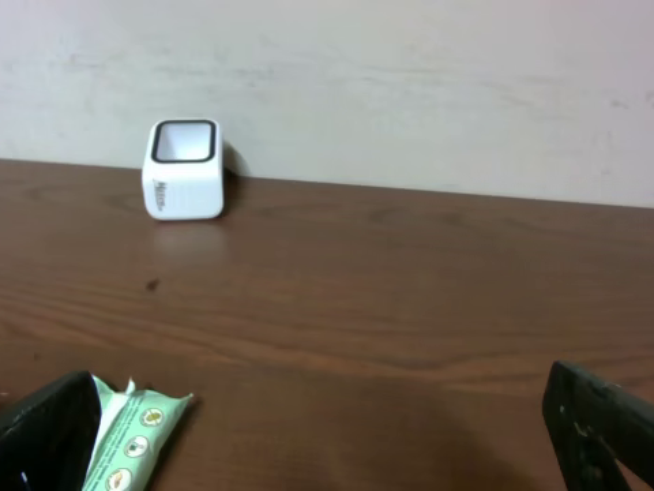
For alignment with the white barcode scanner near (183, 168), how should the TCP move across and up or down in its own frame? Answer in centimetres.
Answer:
left by 14.6 cm, down by 5.6 cm
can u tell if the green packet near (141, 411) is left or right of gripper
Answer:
left
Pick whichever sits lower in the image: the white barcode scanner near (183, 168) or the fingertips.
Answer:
the fingertips
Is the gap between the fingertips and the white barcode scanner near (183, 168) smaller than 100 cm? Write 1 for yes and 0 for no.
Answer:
1
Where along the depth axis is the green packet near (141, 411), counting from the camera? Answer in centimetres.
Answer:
roughly 25.7 cm
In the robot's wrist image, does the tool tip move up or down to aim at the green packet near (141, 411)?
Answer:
down
